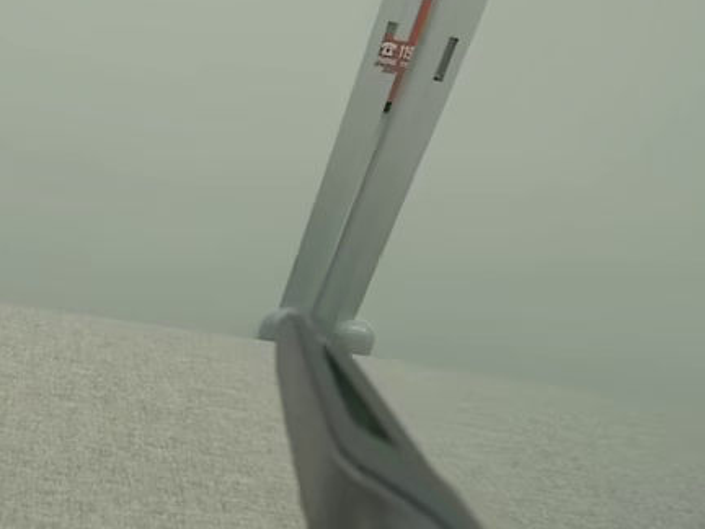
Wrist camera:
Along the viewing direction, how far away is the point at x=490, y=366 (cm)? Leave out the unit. 84.6
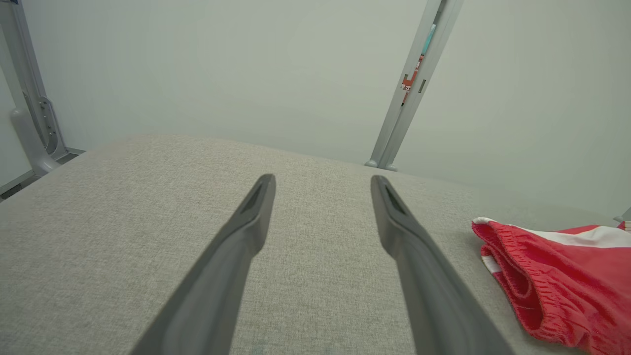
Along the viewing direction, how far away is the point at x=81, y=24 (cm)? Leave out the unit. 57.1
